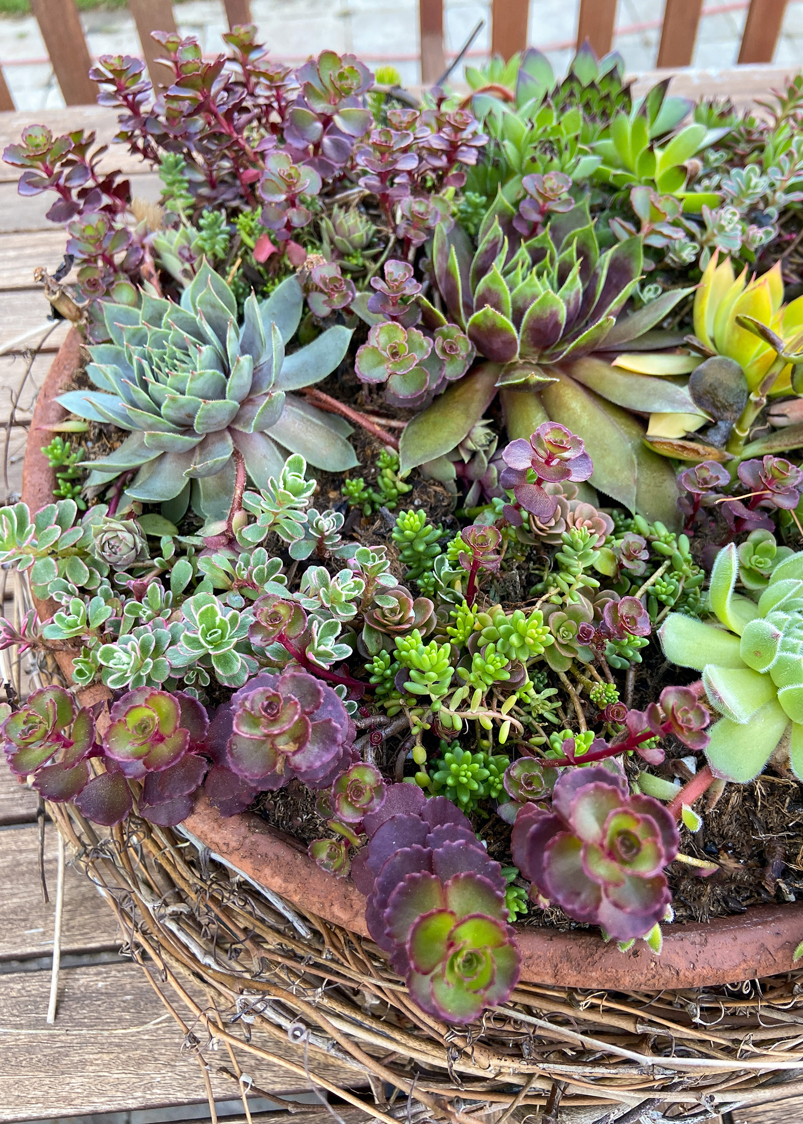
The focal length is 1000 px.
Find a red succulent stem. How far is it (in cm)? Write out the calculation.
Location: (608, 750)
Endpoints: (550, 765), (671, 731)
Size in the image = sqrt((671 - 550)^2 + (765 - 731)^2) = 126 px
Actual size: about 3.3 cm
Depth = focal length * actual size / size in the image = 1000 * 3.3 / 126 = 26.2 cm
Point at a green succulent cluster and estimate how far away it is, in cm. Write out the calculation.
Location: (214, 641)
Endpoints: (184, 601), (244, 681)
Size in the image = sqrt((244 - 184)^2 + (681 - 601)^2) = 100 px
Actual size: about 2.7 cm
Depth = focal length * actual size / size in the image = 1000 * 2.7 / 100 = 27.0 cm
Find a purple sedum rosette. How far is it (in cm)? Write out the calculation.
Location: (599, 851)
Endpoints: (552, 795), (660, 918)
Size in the image = sqrt((660 - 552)^2 + (918 - 795)^2) = 164 px
Actual size: about 3.6 cm
Depth = focal length * actual size / size in the image = 1000 * 3.6 / 164 = 22.0 cm
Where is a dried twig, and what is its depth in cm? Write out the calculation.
Location: (57, 928)
Endpoints: (52, 1023), (61, 834)
Size in the image = sqrt((61 - 52)^2 + (1023 - 834)^2) = 189 px
Actual size: about 6.2 cm
Depth = focal length * actual size / size in the image = 1000 * 6.2 / 189 = 32.8 cm
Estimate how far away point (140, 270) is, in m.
0.370
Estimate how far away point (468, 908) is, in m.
0.233
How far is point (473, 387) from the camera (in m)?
0.353
